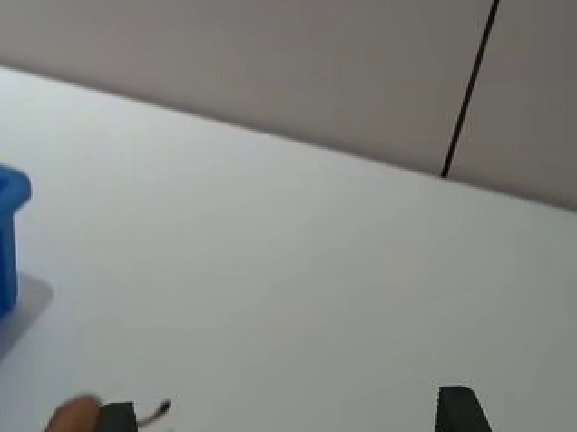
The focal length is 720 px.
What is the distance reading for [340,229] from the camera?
0.467 meters

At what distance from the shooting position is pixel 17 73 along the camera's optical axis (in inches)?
23.78

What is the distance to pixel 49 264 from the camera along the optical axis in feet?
1.298

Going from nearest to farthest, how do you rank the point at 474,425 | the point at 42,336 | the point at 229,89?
the point at 474,425 → the point at 42,336 → the point at 229,89

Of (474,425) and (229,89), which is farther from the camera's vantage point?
(229,89)

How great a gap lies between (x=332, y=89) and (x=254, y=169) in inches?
3.50

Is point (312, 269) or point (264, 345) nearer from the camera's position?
point (264, 345)

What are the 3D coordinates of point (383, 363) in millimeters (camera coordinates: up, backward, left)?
(-76, -366, -49)

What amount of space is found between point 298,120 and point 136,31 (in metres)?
0.147

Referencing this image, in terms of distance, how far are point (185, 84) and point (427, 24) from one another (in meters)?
0.197

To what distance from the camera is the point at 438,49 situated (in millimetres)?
510

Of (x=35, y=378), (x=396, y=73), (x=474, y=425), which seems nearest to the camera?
(x=474, y=425)

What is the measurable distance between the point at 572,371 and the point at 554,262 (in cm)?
10.6

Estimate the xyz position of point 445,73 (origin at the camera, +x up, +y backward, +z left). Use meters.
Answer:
(0.102, -0.517, -0.112)

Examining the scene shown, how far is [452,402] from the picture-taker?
168 millimetres

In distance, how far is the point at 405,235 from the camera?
0.474 m

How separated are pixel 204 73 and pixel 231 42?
3.6 centimetres

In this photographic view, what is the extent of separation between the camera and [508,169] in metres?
0.538

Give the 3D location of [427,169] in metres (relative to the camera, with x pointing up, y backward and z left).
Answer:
(0.036, -0.557, -0.107)

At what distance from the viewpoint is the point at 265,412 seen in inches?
12.89

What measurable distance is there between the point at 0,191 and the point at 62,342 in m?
0.080

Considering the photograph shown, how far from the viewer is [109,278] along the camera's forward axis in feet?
1.288

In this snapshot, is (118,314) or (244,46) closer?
(118,314)
